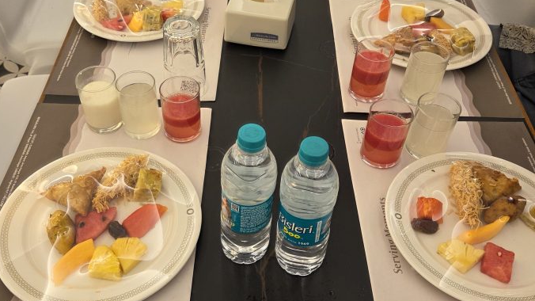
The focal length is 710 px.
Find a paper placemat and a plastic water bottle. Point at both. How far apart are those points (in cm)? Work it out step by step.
Paper placemat: pixel (456, 83), depth ~ 108.8 cm
Plastic water bottle: pixel (246, 196), depth ~ 82.8 cm
Difference across the image ~ 36.3 cm
Depth difference = 108.8 - 82.8 = 26.0 cm
Total distance = sqrt(difference across the image**2 + depth difference**2) = sqrt(36.3**2 + 26.0**2) = 44.7 cm
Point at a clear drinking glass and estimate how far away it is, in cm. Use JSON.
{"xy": [184, 48], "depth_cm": 107.0}
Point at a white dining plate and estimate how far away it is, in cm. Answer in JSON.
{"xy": [79, 287], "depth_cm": 83.0}
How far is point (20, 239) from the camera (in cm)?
87.0
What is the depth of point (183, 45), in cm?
106.5
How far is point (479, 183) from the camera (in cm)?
91.1
